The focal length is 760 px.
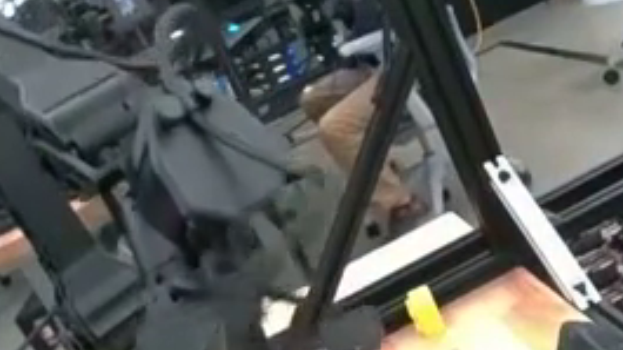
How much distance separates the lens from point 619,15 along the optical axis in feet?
14.506

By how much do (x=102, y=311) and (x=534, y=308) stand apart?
0.360m

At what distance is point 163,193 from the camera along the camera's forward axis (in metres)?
0.378

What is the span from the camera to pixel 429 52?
0.643 metres

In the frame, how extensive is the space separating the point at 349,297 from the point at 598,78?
3326mm

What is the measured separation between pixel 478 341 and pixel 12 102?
15.81 inches

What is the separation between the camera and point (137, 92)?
1.469 feet

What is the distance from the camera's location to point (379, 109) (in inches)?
25.73

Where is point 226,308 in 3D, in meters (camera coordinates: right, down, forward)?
(-0.042, 0.067, 0.376)

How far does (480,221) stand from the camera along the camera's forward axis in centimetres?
70.5

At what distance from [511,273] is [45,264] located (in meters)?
0.414

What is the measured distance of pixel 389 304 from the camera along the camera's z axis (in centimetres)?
71.9

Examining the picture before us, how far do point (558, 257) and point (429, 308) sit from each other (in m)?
0.119

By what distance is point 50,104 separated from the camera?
17.29 inches

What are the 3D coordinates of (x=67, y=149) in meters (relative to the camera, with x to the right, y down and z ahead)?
(-0.134, -0.014, 0.422)

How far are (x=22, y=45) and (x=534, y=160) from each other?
2879 mm

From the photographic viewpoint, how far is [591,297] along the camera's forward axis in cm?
60.0

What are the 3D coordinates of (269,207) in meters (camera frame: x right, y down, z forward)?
(-0.020, 0.017, 0.371)
